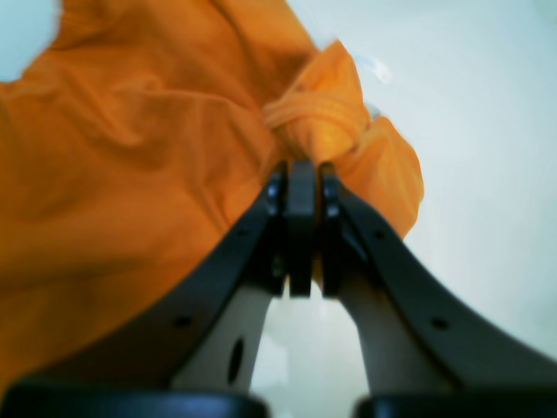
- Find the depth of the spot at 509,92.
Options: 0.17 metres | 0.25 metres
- 0.25 metres
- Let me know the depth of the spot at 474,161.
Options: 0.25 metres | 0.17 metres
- 0.25 metres
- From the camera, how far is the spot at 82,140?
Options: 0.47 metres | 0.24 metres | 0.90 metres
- 0.24 metres
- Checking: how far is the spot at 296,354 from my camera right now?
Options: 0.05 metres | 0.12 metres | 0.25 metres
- 0.25 metres
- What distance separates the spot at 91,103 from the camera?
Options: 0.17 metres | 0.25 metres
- 0.25 metres
